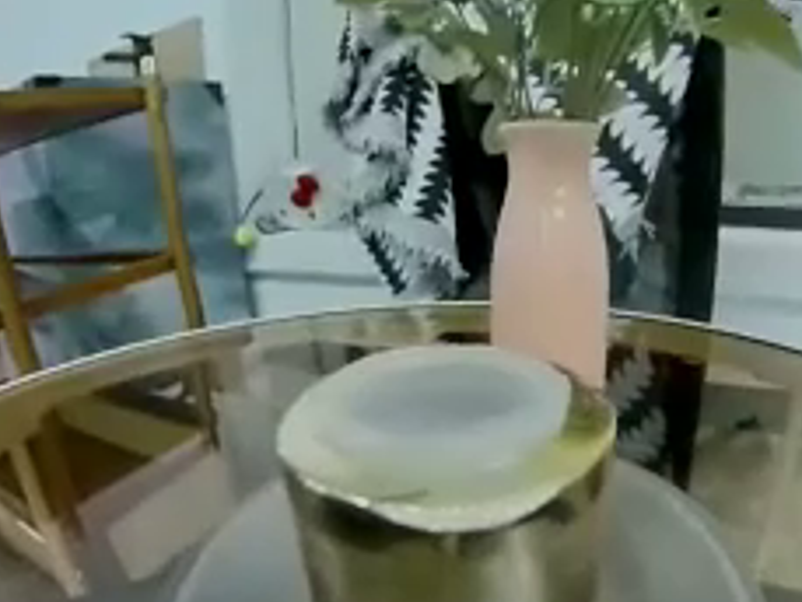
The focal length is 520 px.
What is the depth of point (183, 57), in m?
1.264
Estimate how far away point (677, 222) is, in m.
0.595
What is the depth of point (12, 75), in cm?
167.6
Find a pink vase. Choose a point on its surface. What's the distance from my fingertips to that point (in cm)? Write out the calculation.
Where the fingertips would meet: pixel (417, 560), depth ≈ 10.7 cm
Pink vase: pixel (555, 285), depth ≈ 22.9 cm
Forward = object depth − fingertip depth = 22.9 − 10.7 = 12.2 cm
Right of the fingertips ≈ 5.4 cm
Down from the fingertips ≈ -6.6 cm
Distance = √(forward² + right² + down²) = √(12.2² + 5.4² + (-6.6)²) = 14.9 cm
